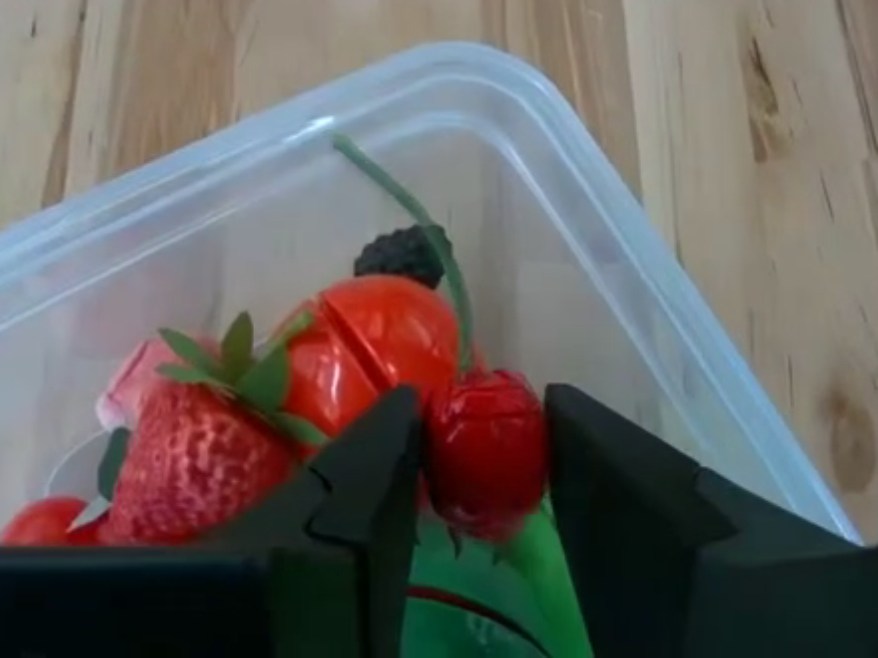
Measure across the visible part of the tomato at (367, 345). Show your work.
Physical size ≈ 3.7 cm
Edge pixels: (290, 376), (452, 313)
Apparent size = √((452 - 290)² + (376 - 313)²) = 174 px
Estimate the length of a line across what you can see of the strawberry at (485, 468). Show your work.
Physical size ≈ 2.5 cm
Edge pixels: (485, 371), (485, 539)
Apparent size = 539 - 371 = 168 px
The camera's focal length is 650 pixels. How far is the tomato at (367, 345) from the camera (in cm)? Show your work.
Distance = focal length · physical size / apparent size = 650 · 3.7 / 174 = 13.8 cm
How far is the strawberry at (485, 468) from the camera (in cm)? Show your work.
Distance = focal length · physical size / apparent size = 650 · 2.5 / 168 = 9.7 cm
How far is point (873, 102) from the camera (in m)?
0.242
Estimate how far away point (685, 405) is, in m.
0.199
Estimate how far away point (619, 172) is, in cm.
21.4
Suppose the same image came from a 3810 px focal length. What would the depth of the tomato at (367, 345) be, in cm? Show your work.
Distance = focal length · physical size / apparent size = 3810 · 3.7 / 174 = 81.0 cm
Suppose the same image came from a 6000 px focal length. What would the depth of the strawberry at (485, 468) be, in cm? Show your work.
Distance = focal length · physical size / apparent size = 6000 · 2.5 / 168 = 89.3 cm
